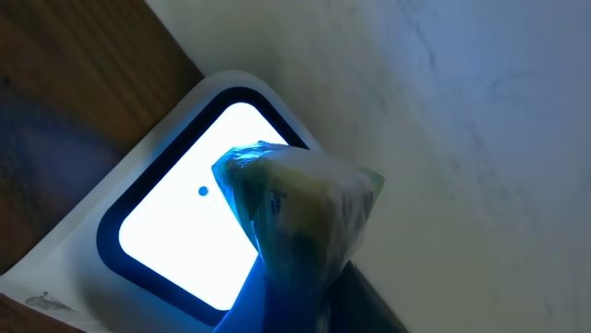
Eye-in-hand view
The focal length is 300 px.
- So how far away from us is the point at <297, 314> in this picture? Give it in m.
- The point at <297, 314> is at a depth of 0.061 m.
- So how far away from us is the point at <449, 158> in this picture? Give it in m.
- The point at <449, 158> is at a depth of 0.199 m.
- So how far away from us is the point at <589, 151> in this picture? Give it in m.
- The point at <589, 151> is at a depth of 0.174 m.
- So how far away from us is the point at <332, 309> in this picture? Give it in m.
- The point at <332, 309> is at a depth of 0.061 m.
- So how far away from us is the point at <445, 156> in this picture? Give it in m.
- The point at <445, 156> is at a depth of 0.200 m.
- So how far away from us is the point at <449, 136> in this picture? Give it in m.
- The point at <449, 136> is at a depth of 0.191 m.
